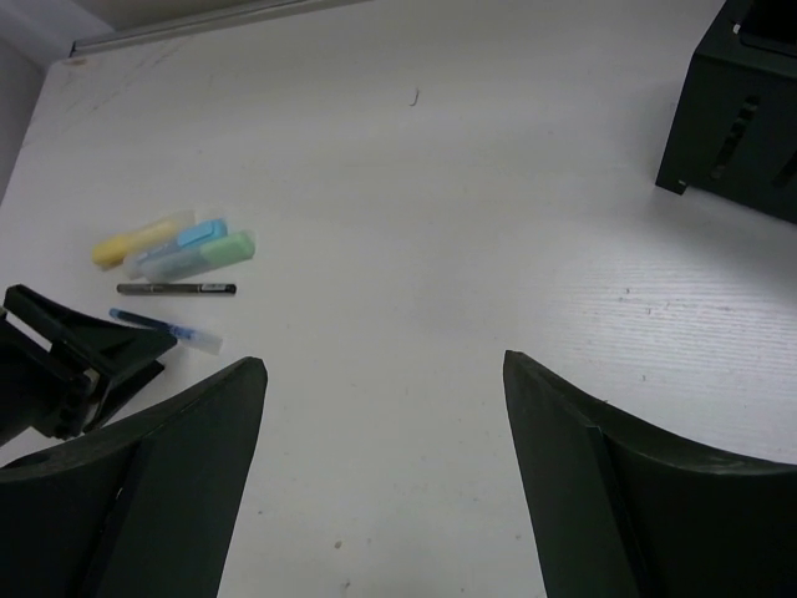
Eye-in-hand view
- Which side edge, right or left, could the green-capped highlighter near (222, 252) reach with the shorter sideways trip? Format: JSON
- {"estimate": "left"}
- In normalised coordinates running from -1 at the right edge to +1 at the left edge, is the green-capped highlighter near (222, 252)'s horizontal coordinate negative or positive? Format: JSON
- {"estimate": "positive"}
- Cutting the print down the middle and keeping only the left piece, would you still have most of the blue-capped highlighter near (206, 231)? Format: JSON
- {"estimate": "yes"}
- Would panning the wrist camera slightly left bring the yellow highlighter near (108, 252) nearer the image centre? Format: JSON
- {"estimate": "yes"}
